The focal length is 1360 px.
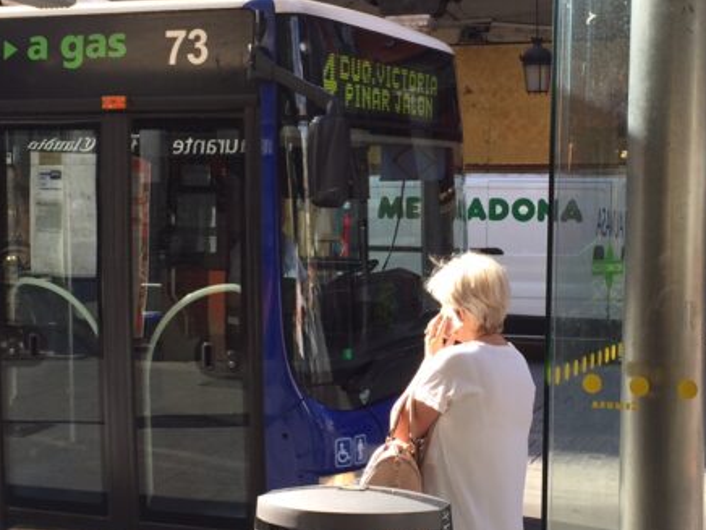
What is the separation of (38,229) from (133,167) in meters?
0.61

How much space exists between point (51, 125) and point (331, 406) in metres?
2.03

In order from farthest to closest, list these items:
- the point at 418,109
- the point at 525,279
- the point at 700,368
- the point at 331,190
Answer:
the point at 525,279 > the point at 418,109 > the point at 331,190 > the point at 700,368

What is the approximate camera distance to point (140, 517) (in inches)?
263

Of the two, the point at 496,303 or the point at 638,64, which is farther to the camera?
the point at 496,303

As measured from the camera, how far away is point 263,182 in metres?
6.47

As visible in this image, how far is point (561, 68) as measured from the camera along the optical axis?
10.5 ft

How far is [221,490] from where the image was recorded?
6532mm

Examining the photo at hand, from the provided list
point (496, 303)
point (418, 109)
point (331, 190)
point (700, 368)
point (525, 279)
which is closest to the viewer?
point (700, 368)

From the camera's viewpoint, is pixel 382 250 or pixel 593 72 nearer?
pixel 593 72

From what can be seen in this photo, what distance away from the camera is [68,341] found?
683cm

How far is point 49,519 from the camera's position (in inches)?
269

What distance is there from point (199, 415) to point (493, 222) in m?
10.8

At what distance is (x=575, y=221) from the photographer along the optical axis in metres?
3.27

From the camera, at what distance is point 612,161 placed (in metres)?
3.27

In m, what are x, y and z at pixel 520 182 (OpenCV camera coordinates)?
(2.08, -1.03, 16.92)

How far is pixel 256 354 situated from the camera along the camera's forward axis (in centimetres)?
643

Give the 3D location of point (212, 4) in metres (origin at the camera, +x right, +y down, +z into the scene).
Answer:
(-0.68, -1.26, 6.59)

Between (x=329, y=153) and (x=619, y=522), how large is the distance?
3322 millimetres

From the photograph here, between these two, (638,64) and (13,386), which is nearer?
(638,64)

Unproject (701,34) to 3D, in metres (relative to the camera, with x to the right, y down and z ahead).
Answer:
(0.82, -0.54, 3.22)

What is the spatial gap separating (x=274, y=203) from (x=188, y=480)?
1.41 meters

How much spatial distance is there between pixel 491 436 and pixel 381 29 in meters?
3.65
